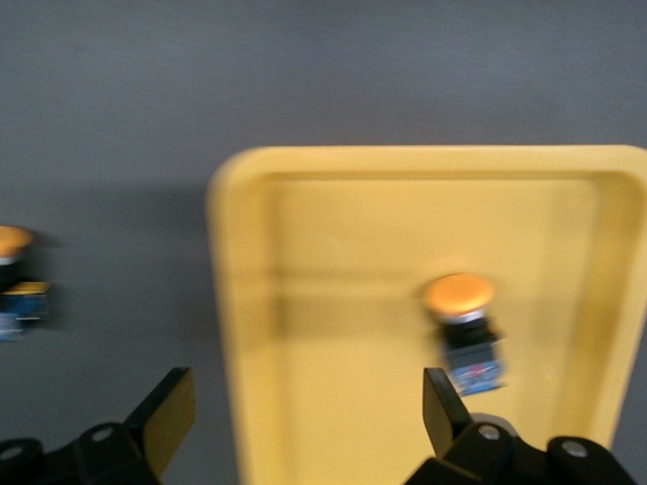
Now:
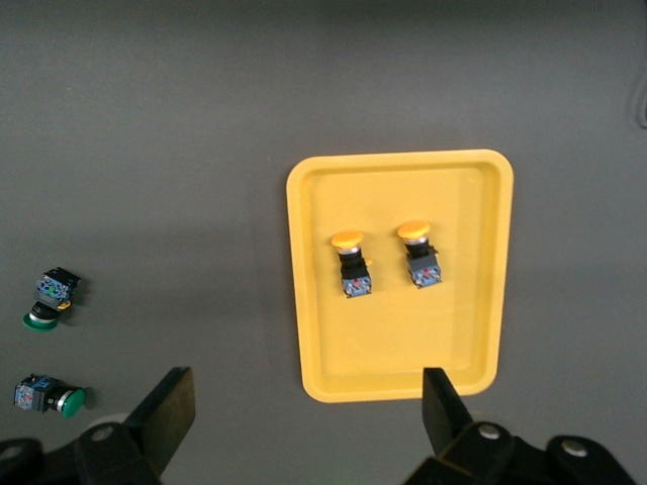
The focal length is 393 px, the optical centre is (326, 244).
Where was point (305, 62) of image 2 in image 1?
out of view
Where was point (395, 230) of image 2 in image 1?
[421, 290]
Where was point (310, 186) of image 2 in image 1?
[265, 201]
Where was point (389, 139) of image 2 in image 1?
[420, 117]
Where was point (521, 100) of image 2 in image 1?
out of view
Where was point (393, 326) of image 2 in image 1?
[407, 441]
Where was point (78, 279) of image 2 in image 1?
out of view
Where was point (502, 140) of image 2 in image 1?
out of view
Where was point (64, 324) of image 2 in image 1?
out of view
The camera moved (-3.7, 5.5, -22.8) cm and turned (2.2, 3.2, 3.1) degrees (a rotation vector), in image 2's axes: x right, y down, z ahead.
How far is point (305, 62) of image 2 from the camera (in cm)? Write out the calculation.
Same point in image 1: out of view, so can't triangulate
Depth ≈ 44.8 cm
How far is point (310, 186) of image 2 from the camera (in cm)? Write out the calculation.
Same point in image 1: (265, 201)
Lens distortion: small
With the camera's turn undone = (265, 201) rotated by (-2.2, -3.2, -3.1) degrees = (241, 220)
Disparity in x = 241 - 310 = -69 px
Pixels from centre = 241 - 326 = -85 px
Depth = (focal length · move right - pixels from centre · move ahead) / disparity = (393 · (-3.7) - (-85) · (-22.8)) / (-69) = (-1454.1 - 1938) / (-69) = -3392.1 / (-69) = 49.2 cm
